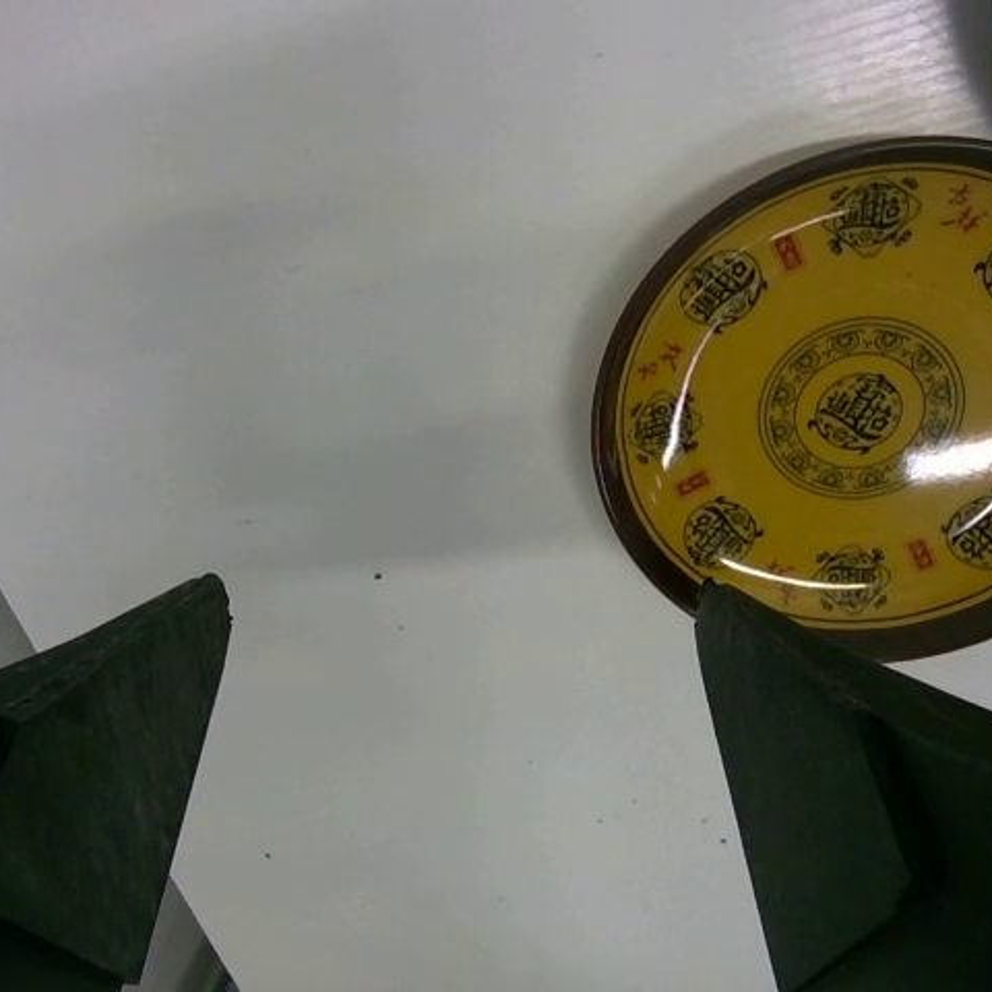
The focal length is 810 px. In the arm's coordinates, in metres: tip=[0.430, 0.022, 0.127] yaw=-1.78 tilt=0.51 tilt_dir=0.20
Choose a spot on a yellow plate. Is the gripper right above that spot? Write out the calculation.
Yellow plate: at (873, 387)
Spot straight below the gripper: (553, 412)
Error right in the picture: about 0.090 m
Error up in the picture: about 0.013 m
Picture right, in the arm's axes = (cos(yaw), sin(yaw)) = (cos(-1.78), sin(-1.78)) = (-0.208, -0.978)
Picture up, in the arm's axes = (-sin(yaw), cos(yaw)) = (0.978, -0.208)
Move = error right * picture right + error up * picture up = 0.090 * (-0.208, -0.978) + 0.013 * (0.978, -0.208) = (-0.006, -0.091) m
New position = tip + move = (0.430, 0.022) + (-0.006, -0.091) = (0.424, -0.069) m
Length of the move = sqrt((-0.006)^2 + (-0.091)^2) = 0.091 m
Lined up (within 0.02 m)? 0.091 >= 0.02, so no
